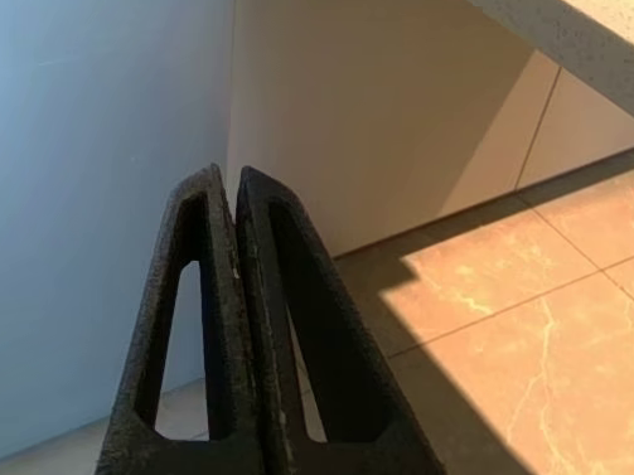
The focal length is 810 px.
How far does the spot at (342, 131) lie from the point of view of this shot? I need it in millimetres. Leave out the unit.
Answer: 1233
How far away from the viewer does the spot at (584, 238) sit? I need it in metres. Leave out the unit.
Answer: 1.717
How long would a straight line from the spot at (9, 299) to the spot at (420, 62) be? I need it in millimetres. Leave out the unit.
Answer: 663
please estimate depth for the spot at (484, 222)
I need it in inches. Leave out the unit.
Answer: 67.8
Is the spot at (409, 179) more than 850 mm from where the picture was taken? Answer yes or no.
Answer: yes
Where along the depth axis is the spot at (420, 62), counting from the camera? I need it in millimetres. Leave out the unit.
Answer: 1221
